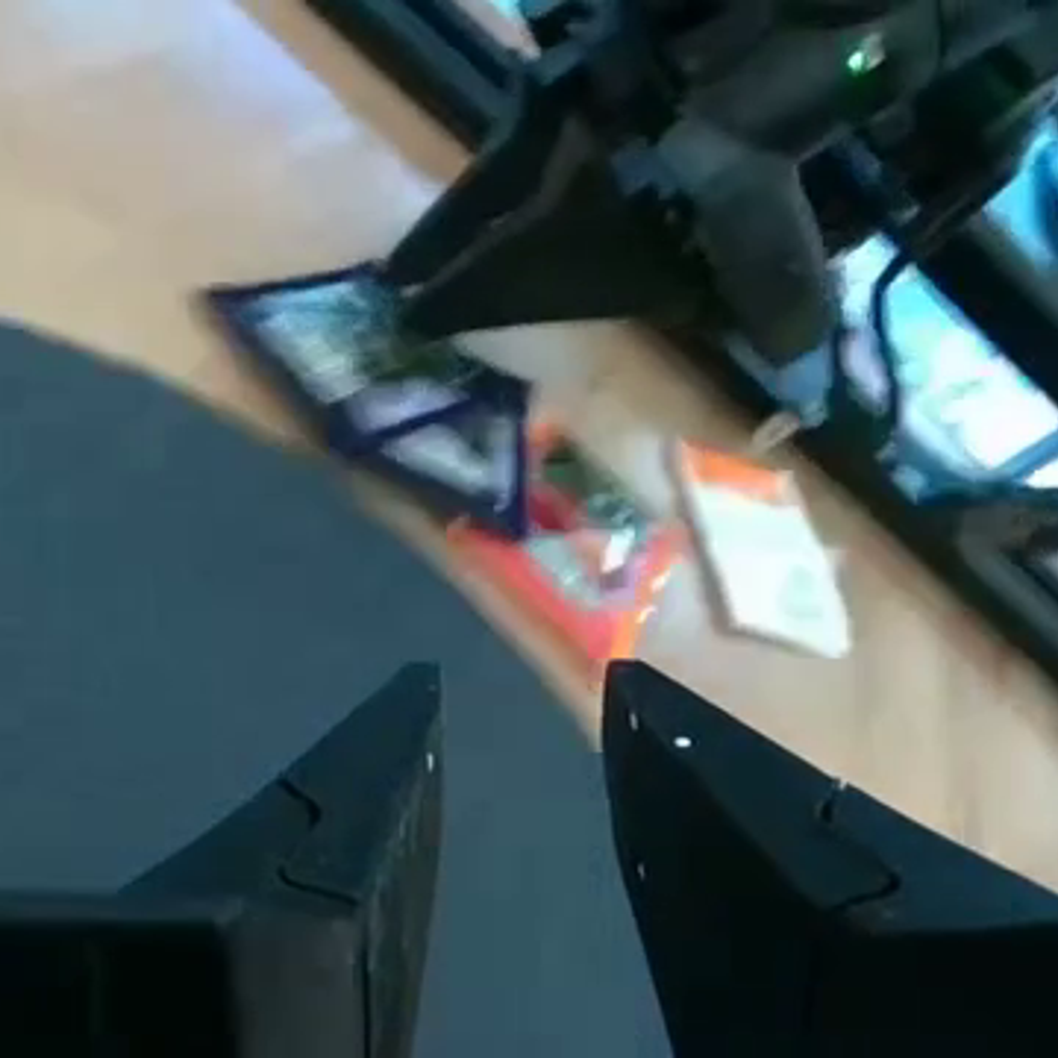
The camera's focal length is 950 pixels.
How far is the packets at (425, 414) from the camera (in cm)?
27.9
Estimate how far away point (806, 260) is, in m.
0.210
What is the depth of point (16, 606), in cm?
18.2
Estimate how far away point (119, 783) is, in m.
0.175
